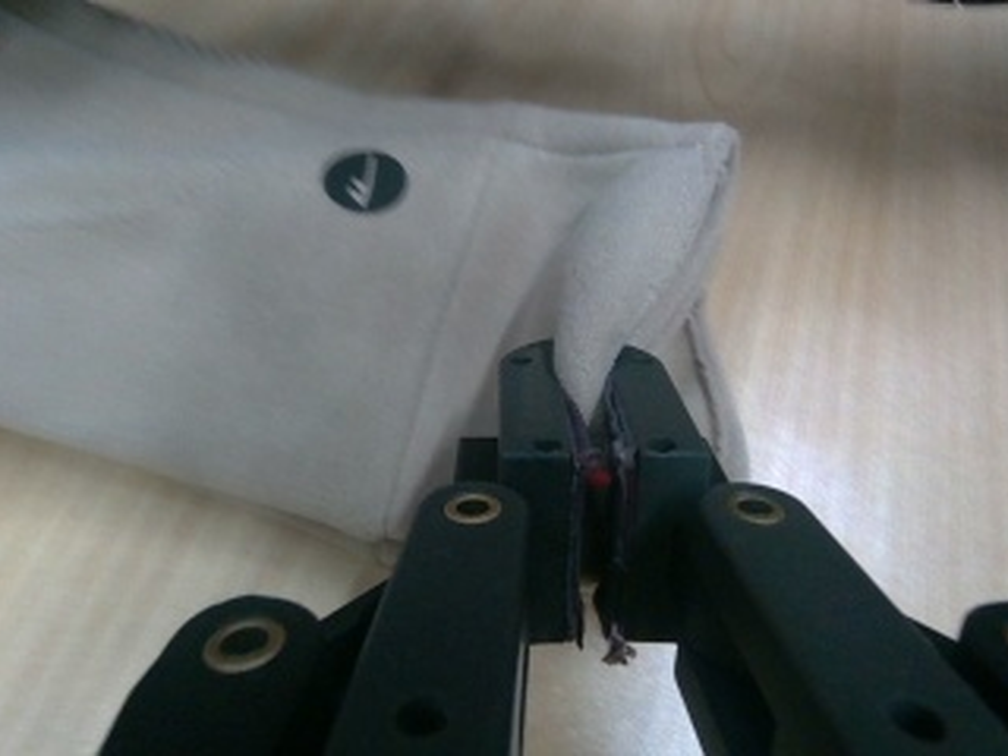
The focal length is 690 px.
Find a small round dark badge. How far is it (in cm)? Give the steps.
Position in the image: (363, 177)
Edge pixels: (326, 182), (404, 182)
Span in the image = 404 - 326 = 78 px
True span: about 1.9 cm
Depth = focal length * true span / span in the image = 690 * 1.9 / 78 = 16.8 cm
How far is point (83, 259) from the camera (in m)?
0.14
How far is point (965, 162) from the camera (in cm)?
18.3
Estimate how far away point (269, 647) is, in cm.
5.8
